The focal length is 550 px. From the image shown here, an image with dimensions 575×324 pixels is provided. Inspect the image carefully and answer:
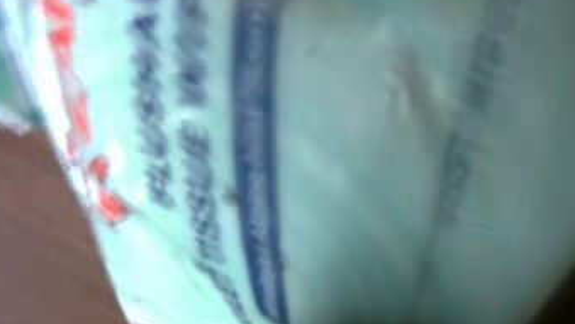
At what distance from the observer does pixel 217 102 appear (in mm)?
68

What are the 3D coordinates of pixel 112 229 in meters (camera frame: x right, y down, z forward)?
(-0.026, 0.010, 0.088)

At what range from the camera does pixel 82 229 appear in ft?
0.505

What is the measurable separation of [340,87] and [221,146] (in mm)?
17

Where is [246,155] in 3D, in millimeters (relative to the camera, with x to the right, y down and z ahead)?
(-5, -1, 69)

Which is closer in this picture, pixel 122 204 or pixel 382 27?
pixel 382 27

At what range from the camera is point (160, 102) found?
71 millimetres

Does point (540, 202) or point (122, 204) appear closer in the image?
point (540, 202)

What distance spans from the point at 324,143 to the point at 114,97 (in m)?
0.028

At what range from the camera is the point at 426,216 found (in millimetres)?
64

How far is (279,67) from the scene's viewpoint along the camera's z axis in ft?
0.208

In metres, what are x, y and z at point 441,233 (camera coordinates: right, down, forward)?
(0.019, 0.009, 0.065)

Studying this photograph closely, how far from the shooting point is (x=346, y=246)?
0.068 metres

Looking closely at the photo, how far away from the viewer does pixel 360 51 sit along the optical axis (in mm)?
61

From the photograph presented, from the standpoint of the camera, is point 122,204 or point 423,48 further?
point 122,204

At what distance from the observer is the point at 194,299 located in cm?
8.7

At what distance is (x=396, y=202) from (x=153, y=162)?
3.2 cm

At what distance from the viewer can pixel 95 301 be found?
0.170 m

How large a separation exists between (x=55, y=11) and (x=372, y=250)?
0.049 m

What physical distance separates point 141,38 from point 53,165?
8.9 cm
